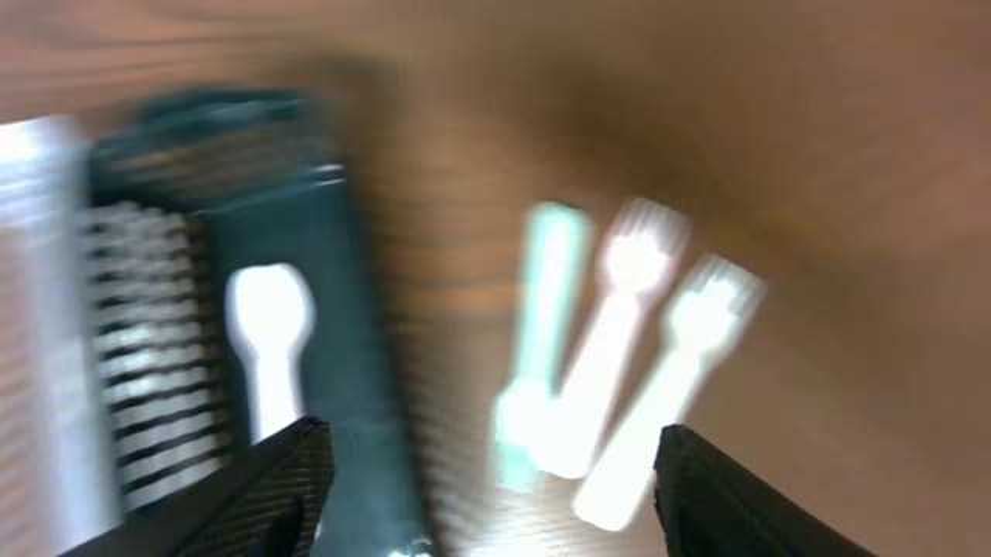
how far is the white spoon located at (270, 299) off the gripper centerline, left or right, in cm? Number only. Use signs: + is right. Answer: -13.1
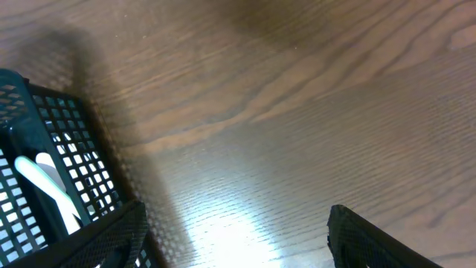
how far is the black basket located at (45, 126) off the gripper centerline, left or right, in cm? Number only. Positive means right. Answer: -16.1
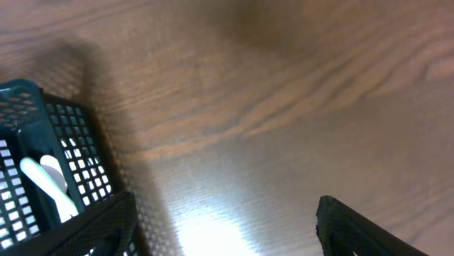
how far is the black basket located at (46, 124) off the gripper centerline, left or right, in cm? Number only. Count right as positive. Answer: -16.2
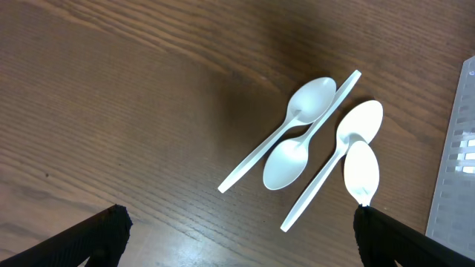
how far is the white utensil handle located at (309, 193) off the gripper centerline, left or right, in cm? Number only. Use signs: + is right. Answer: 7.5
